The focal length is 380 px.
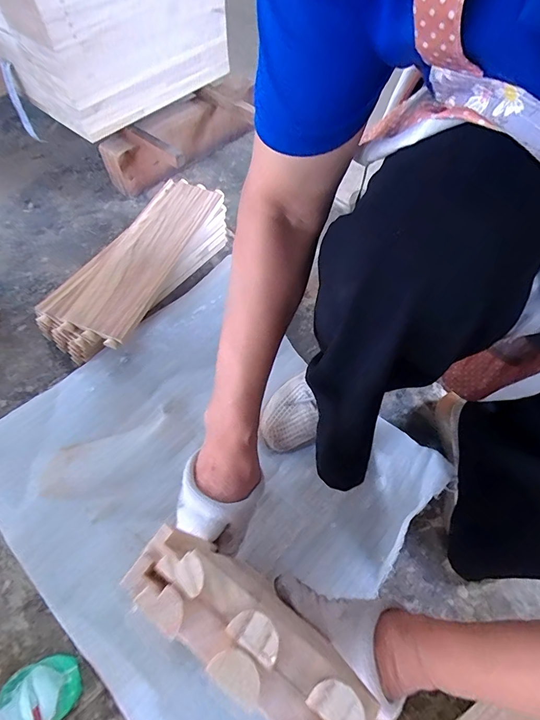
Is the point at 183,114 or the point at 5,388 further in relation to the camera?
the point at 183,114

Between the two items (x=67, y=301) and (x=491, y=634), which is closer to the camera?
(x=491, y=634)

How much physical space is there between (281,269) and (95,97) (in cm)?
66.4

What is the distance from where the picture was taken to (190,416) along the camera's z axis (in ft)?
1.990

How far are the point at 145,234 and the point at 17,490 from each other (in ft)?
1.525

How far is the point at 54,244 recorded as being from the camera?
0.803 meters

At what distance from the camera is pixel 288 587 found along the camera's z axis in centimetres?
32.1

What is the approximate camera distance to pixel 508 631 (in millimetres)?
247

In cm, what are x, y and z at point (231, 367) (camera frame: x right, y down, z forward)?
(-3.5, 0.7, 34.3)

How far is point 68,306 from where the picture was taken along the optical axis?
610 mm

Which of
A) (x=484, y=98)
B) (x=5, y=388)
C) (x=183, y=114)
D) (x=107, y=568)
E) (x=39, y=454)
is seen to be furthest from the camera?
(x=183, y=114)

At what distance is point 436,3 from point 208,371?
541mm

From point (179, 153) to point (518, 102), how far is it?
72.0cm

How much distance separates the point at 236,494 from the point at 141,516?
0.893ft

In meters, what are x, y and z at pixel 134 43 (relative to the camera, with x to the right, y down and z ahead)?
(-0.262, -0.612, 0.727)

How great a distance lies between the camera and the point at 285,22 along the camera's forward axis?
0.216 meters

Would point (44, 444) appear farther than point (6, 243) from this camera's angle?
No

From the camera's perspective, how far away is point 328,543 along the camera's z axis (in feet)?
1.709

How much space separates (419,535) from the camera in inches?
20.92

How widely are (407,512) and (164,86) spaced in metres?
0.954

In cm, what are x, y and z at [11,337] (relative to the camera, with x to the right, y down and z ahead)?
(-46.2, -4.1, 67.3)

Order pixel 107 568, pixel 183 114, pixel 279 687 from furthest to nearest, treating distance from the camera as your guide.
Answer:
pixel 183 114
pixel 107 568
pixel 279 687

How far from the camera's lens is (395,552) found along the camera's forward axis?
0.508m
